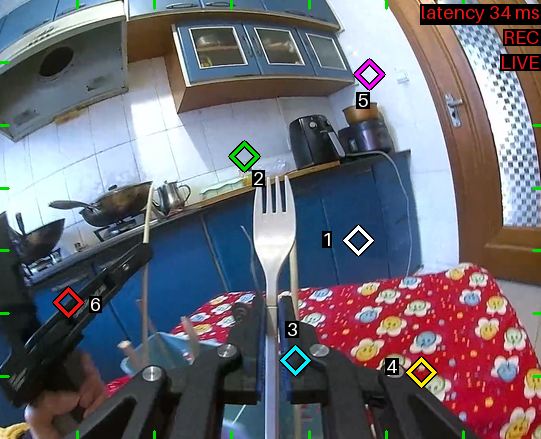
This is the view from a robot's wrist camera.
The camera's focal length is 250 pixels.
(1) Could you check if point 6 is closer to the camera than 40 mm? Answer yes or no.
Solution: No.
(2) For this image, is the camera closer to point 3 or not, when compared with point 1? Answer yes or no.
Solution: Yes.
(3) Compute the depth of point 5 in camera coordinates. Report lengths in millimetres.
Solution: Depth: 1286 mm.
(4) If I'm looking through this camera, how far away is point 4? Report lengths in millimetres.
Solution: Around 177 mm.
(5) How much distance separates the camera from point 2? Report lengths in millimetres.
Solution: That's 1351 mm.
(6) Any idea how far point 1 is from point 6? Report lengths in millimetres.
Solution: Best guess: 1116 mm.
